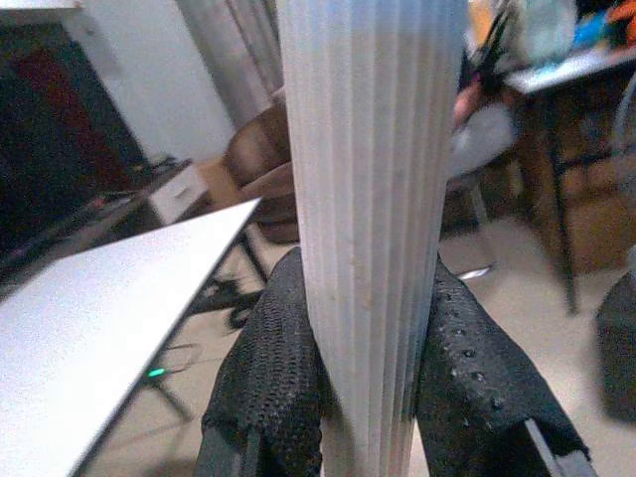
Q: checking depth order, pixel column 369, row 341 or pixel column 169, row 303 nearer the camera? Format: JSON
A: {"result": "pixel column 369, row 341"}
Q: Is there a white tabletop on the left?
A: Yes, there is.
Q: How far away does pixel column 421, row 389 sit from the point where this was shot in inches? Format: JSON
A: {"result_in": 2.8}
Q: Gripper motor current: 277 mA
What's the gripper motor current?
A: 277 mA
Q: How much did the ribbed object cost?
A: Can't tell from the photo.
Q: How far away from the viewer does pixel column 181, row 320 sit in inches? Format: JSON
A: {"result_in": 23.8}
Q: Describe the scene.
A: A pale, ribbed, column-like object stands upright between two dark gripper fingers. Behind it is a blurry indoor room with a white tabletop on the left, a light floor, and more furniture in the background.
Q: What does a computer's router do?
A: A router passes data between networks, such as a home network and the internet.
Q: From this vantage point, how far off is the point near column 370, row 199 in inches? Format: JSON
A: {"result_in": 2.1}
